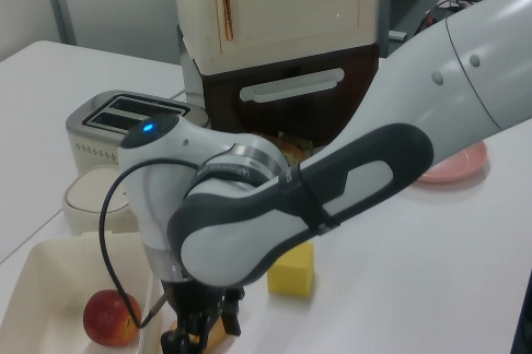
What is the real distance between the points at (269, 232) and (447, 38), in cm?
22.3
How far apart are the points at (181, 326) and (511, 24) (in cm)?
49.4
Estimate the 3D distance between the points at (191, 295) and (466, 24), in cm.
42.2
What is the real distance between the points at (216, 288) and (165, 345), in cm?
8.7
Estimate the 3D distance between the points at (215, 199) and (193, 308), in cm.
22.0
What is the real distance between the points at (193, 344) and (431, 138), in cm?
41.1
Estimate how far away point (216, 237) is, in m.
0.590
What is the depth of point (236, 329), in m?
0.881
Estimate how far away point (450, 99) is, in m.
0.545
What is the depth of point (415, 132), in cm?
54.5
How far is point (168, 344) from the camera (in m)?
0.769
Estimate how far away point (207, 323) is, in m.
0.795
